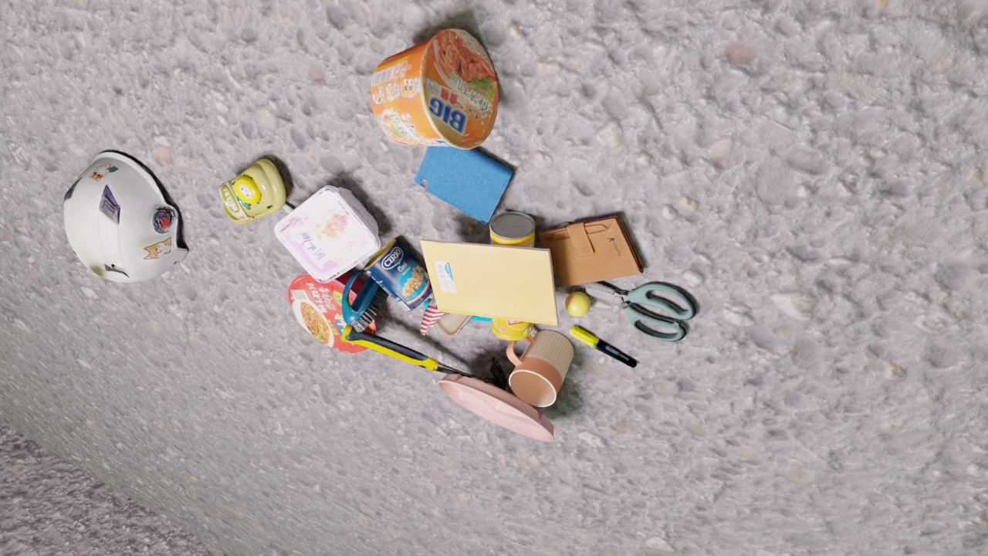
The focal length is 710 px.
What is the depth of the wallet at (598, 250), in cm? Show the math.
Edge pixels: (539, 235), (643, 270)
Physical size parallel to the image plane ≈ 16.3 cm
Apparent size = √((643 - 539)² + (270 - 235)²) = 110 px
Depth = focal length · physical size / apparent size = 710 · 16.3 / 110 = 105.2 cm
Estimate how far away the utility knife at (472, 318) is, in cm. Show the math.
Edge pixels: (422, 303), (491, 320)
Physical size parallel to the image plane ≈ 12.6 cm
Apparent size = √((491 - 422)² + (320 - 303)²) = 71 px
Depth = focal length · physical size / apparent size = 710 · 12.6 / 71 = 126.0 cm
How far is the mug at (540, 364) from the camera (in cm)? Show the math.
Edge pixels: (541, 330), (541, 408)
Physical size parallel to the image plane ≈ 13.2 cm
Apparent size = 408 - 330 = 78 px
Depth = focal length · physical size / apparent size = 710 · 13.2 / 78 = 120.2 cm
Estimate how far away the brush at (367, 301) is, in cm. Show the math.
Edge pixels: (376, 282), (345, 323)
Physical size parallel to the image plane ≈ 9.1 cm
Apparent size = √((376 - 345)² + (323 - 282)²) = 51 px
Depth = focal length · physical size / apparent size = 710 · 9.1 / 51 = 126.7 cm
